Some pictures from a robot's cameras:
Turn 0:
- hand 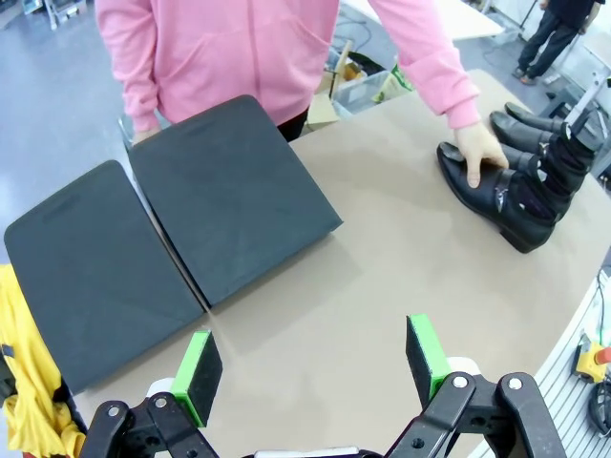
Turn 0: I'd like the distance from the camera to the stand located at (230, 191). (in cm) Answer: roughly 46.1 centimetres
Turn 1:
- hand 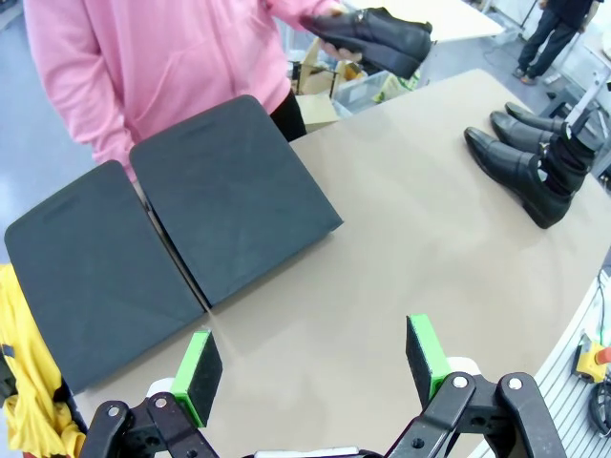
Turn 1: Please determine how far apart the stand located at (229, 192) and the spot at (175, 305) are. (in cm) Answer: roughly 16.7 centimetres
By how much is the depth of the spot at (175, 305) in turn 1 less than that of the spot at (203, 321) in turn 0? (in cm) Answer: 6.2 centimetres
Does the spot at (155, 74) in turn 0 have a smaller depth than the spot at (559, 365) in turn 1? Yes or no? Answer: yes
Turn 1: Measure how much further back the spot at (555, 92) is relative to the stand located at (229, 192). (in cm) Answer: roughly 220.3 centimetres
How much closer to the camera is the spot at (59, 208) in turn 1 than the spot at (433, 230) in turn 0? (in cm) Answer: 18.3 centimetres
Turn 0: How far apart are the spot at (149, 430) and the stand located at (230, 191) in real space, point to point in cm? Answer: roughly 39.8 centimetres
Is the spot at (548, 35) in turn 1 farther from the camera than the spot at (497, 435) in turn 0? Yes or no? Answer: yes
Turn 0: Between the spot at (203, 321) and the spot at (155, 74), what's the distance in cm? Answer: roughly 41.2 centimetres
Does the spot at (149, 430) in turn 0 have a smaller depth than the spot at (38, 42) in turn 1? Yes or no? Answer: yes
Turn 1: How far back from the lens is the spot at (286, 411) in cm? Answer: roughly 41.7 centimetres
